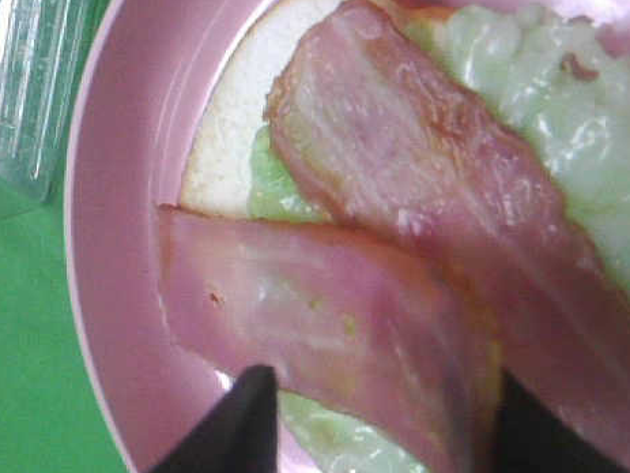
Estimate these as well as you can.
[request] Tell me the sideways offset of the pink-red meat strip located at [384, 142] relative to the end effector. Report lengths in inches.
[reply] right 0.1in
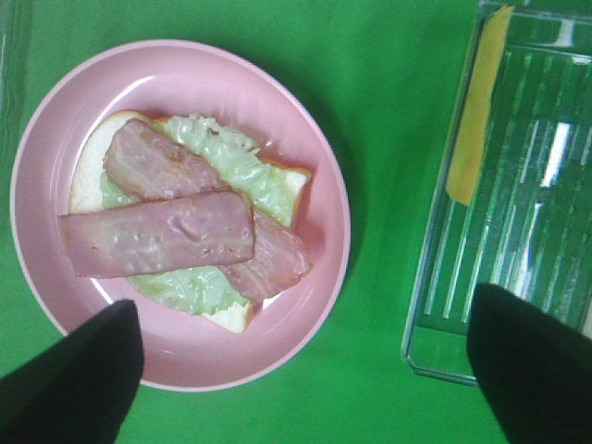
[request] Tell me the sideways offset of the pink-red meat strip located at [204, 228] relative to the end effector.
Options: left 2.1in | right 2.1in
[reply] left 2.1in
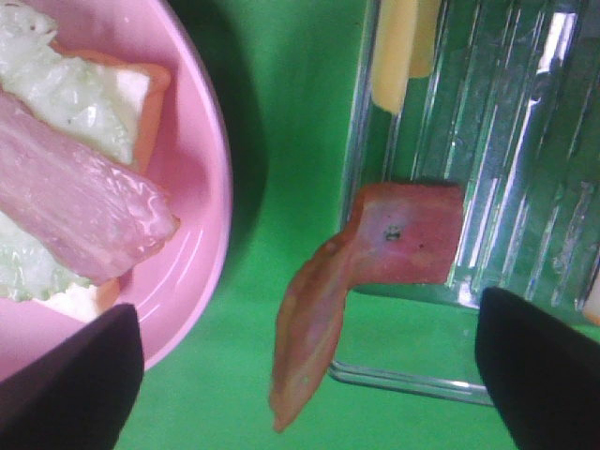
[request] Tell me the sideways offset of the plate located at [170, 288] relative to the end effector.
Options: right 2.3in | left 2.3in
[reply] left 2.3in
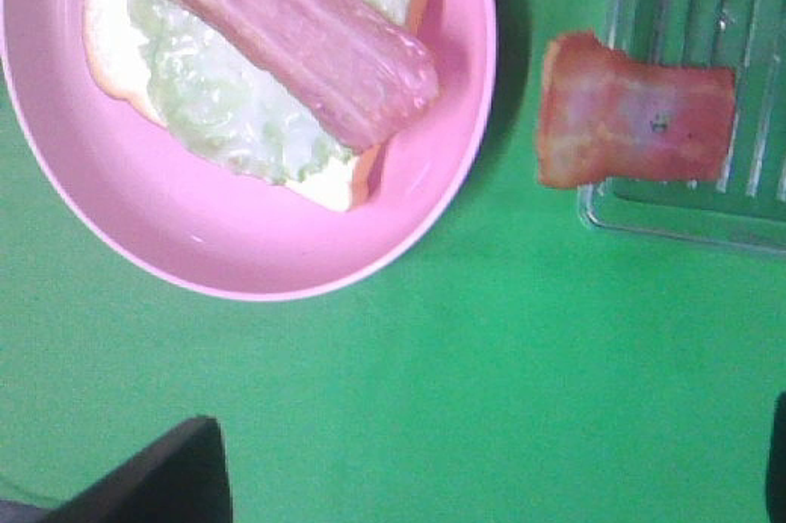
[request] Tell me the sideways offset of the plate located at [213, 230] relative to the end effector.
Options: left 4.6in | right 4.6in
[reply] left 4.6in
